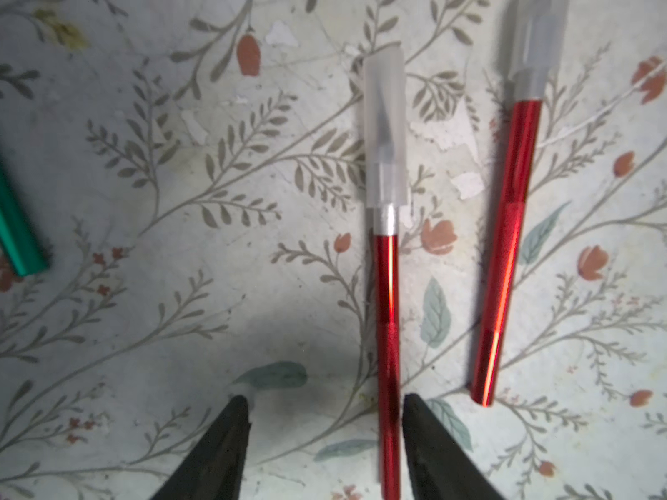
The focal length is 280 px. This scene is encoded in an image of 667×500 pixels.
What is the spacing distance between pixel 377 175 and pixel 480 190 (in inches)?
1.42

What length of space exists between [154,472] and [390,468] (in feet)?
0.290

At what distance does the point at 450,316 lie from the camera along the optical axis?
0.334ft

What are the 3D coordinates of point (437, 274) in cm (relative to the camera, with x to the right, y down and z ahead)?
(3.6, 0.8, 9.9)

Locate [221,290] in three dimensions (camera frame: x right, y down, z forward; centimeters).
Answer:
(-3.8, 1.3, 9.4)

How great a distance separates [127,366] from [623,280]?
0.179m

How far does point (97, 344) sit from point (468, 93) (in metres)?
0.146

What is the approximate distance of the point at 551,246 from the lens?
10.1cm

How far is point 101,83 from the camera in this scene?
81mm

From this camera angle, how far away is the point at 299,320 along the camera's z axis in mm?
97

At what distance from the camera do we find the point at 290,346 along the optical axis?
9.9 centimetres

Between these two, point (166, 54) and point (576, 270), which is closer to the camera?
point (166, 54)

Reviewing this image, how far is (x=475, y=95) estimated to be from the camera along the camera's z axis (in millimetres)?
90

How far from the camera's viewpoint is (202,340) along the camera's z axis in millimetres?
96

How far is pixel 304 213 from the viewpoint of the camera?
0.301ft

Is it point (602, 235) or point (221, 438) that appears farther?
point (602, 235)

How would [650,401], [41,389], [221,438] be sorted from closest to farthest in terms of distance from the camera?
[221,438], [41,389], [650,401]

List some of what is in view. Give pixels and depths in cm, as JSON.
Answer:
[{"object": "red knife", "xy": [386, 303], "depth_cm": 9.1}]
